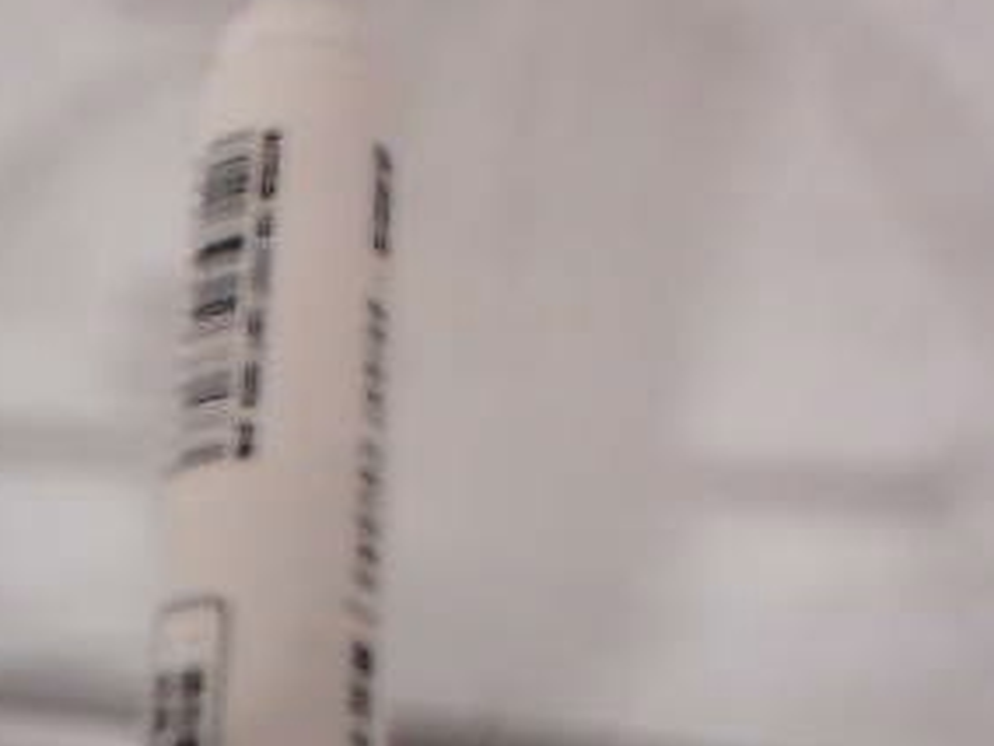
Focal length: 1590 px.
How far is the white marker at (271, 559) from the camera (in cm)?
9.4
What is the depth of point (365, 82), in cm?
10.6
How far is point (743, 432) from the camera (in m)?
0.26
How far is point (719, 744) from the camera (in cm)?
33.2
